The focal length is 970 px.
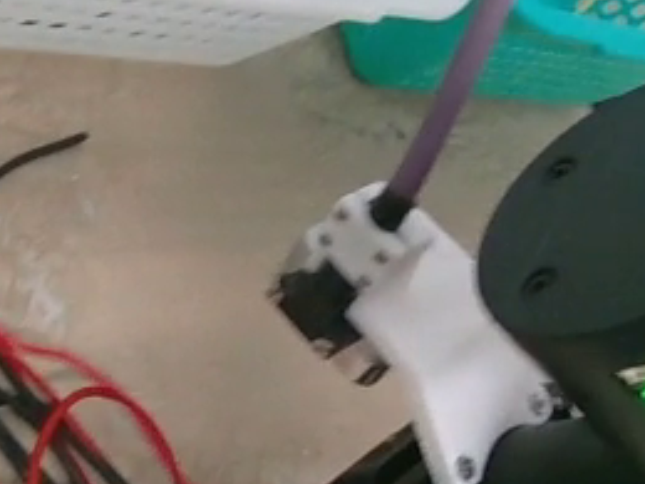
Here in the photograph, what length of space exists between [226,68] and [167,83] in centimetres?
3.4

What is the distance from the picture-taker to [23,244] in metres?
0.318

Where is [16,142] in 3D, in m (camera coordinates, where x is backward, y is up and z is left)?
(-0.332, 0.035, 0.107)

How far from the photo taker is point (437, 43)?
0.426 m

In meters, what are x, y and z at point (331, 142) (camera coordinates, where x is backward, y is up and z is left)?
(-0.441, 0.044, -0.003)

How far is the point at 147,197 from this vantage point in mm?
361

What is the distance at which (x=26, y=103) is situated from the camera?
342 mm

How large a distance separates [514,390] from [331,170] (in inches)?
7.66

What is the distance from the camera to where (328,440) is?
372 millimetres

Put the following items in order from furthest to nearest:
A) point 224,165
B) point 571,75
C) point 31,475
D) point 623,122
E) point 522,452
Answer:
point 571,75, point 224,165, point 31,475, point 522,452, point 623,122

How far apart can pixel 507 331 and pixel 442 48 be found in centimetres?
28.0

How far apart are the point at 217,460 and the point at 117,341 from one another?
55mm

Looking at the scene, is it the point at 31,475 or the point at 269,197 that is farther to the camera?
the point at 269,197

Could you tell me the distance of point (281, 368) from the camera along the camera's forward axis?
371 mm

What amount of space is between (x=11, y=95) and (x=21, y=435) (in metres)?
0.123

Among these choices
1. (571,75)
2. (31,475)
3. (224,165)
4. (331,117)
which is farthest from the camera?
(571,75)

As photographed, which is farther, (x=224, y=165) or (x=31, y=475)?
(x=224, y=165)

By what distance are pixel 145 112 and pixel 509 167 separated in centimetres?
22.3

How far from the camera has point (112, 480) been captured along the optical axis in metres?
0.299

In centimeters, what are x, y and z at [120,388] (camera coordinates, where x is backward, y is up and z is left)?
(-32.0, -4.9, 6.8)

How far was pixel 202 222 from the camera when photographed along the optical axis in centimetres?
37.4

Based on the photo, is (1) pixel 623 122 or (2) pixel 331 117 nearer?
(1) pixel 623 122

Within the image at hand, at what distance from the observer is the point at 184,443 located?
329 millimetres
